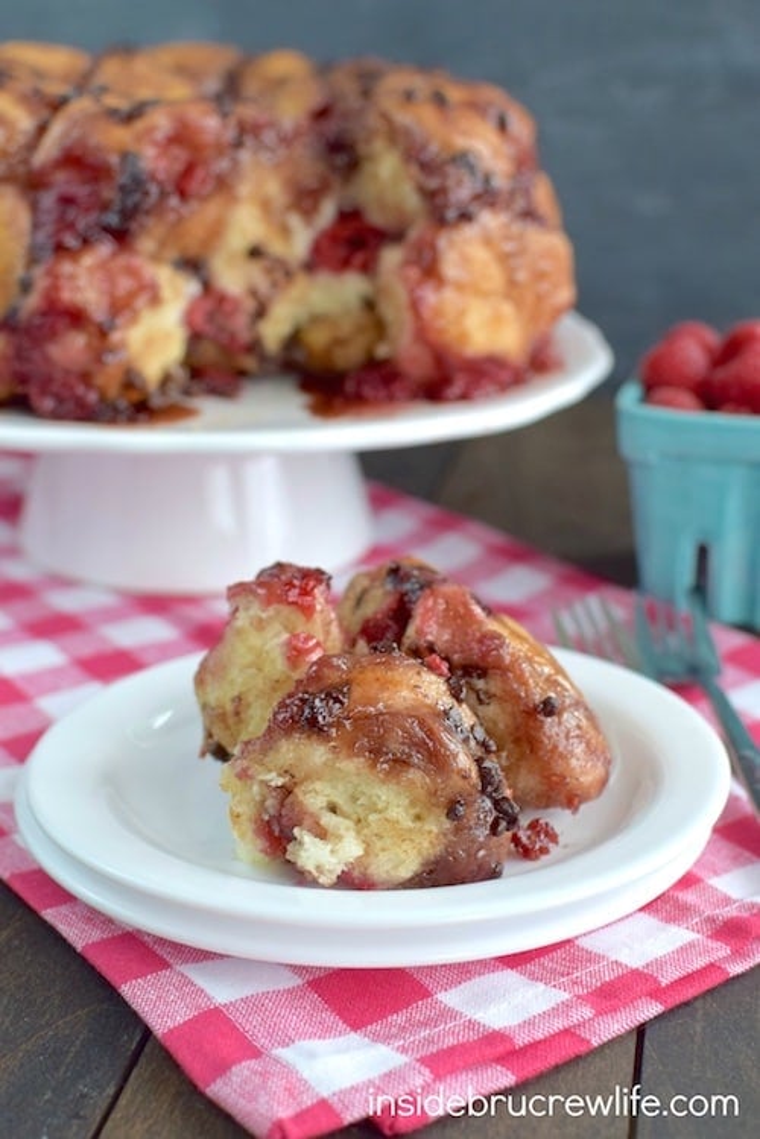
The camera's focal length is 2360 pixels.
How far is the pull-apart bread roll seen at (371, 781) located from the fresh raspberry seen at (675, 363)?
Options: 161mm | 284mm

284mm

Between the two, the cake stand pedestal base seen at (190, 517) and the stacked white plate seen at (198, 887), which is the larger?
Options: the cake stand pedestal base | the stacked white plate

the stacked white plate

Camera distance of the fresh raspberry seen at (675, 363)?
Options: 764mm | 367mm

764mm

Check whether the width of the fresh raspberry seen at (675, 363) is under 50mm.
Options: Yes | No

Yes

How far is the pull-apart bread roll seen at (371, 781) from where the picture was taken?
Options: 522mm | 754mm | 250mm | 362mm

522mm

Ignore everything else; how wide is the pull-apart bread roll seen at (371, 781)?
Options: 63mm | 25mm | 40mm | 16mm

63mm

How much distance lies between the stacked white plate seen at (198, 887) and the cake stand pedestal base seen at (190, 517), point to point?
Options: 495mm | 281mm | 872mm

281mm

